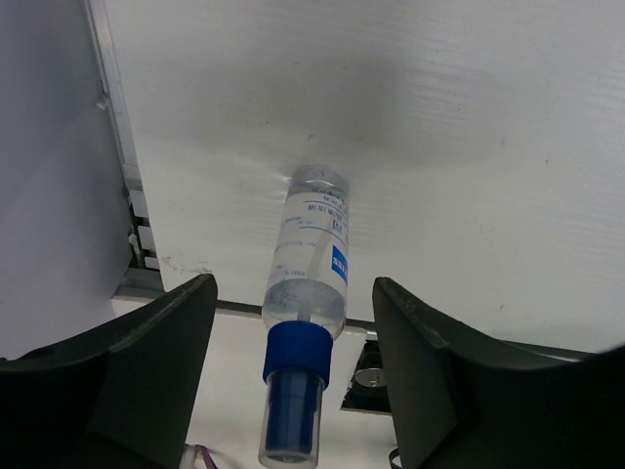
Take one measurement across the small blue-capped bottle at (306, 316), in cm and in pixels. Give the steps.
True size ≈ 3.1 cm
Opposite edges: (262, 314), (345, 319)
Apparent size = sqrt((345 - 262)^2 + (319 - 314)^2) = 83 px
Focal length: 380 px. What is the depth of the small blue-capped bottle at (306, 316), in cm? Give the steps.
Depth = focal length * true size / apparent size = 380 * 3.1 / 83 = 14.2 cm
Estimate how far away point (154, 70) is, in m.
0.169
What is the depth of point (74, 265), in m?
0.217
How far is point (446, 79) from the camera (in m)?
0.159
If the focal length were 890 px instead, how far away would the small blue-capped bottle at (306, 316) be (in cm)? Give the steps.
Depth = focal length * true size / apparent size = 890 * 3.1 / 83 = 33.2 cm
